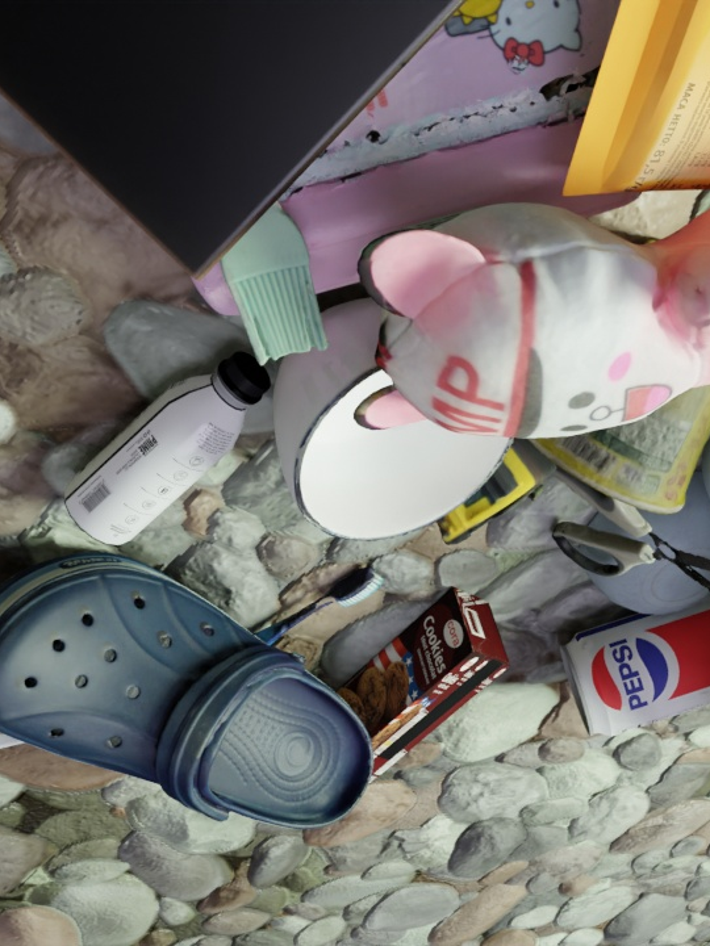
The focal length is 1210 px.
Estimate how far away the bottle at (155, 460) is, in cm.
57.4
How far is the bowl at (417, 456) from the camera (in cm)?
56.5
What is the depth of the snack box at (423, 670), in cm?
75.2
